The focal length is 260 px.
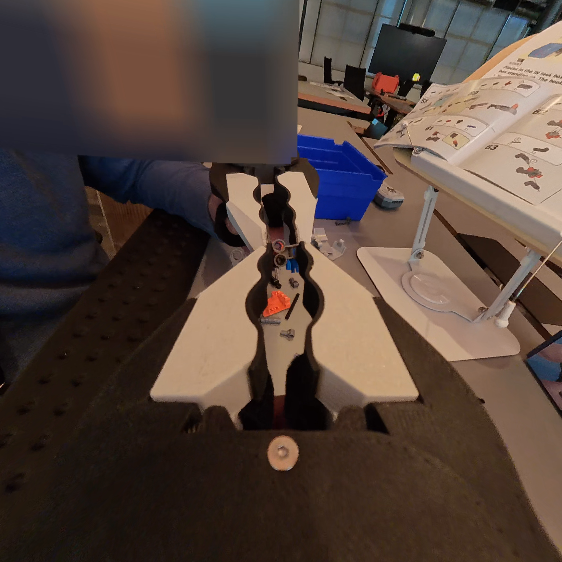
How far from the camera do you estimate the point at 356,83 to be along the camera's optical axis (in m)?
3.794

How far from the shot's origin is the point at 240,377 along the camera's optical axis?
2.71 inches

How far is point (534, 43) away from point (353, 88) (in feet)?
14.650

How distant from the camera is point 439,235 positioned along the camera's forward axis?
0.560 metres

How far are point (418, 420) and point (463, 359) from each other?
32.7 cm

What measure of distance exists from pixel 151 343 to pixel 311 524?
0.059 meters

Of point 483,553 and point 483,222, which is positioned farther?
point 483,222

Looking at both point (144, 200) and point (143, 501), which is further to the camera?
point (144, 200)

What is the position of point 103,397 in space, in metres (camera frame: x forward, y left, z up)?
(0.064, 0.043, -0.027)

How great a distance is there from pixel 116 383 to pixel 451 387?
0.084 metres

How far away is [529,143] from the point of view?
0.260m

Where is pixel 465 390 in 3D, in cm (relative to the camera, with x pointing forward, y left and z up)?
(6.5, -4.5, -2.7)

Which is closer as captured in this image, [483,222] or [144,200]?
[144,200]

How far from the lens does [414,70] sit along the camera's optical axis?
15.416 feet

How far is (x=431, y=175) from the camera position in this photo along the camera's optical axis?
0.318 m

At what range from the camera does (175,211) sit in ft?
1.304

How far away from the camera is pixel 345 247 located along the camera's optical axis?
1.435 feet

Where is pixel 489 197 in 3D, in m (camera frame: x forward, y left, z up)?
(0.256, -0.209, 0.085)

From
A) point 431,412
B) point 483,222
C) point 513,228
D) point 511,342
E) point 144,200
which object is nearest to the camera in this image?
point 431,412

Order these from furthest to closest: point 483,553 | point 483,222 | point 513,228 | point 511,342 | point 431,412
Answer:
point 483,222, point 511,342, point 513,228, point 431,412, point 483,553

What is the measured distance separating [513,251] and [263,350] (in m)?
0.717

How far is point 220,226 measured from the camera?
0.813ft

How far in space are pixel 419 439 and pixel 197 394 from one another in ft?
0.165
